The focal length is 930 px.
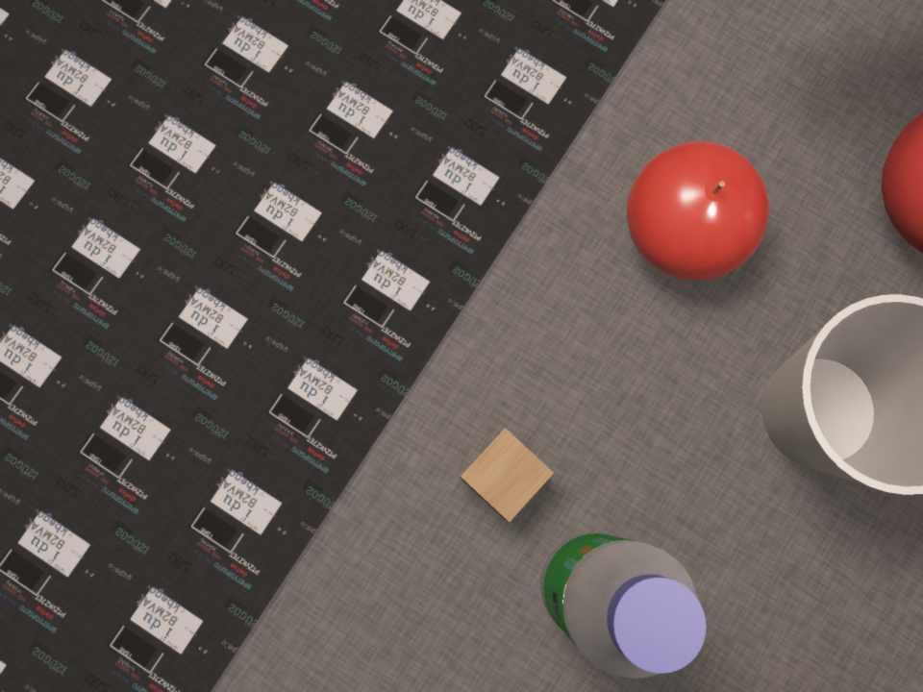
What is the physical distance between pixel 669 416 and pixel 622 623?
16.4 centimetres

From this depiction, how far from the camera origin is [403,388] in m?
1.177

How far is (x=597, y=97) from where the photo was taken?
4.084 feet

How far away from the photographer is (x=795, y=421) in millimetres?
388

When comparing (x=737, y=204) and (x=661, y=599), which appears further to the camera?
(x=737, y=204)

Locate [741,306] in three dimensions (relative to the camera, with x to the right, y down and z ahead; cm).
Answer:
(13.8, -2.0, 45.9)

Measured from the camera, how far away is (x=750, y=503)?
0.444m

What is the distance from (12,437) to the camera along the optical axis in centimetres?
115.6

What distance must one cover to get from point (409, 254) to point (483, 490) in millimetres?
817

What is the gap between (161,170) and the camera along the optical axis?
3.984 ft

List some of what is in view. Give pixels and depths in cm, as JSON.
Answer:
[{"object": "cube", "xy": [506, 475], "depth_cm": 41.4}]

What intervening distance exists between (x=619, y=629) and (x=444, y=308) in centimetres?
90.7

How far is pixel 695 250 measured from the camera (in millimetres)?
411

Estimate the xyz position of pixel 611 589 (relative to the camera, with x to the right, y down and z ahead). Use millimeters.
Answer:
(52, 84, 323)

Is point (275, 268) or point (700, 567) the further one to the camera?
point (275, 268)

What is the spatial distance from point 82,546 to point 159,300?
1.036 ft

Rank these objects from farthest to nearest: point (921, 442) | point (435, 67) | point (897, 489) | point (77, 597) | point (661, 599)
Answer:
point (435, 67) > point (77, 597) > point (921, 442) > point (897, 489) > point (661, 599)

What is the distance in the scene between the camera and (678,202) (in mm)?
408
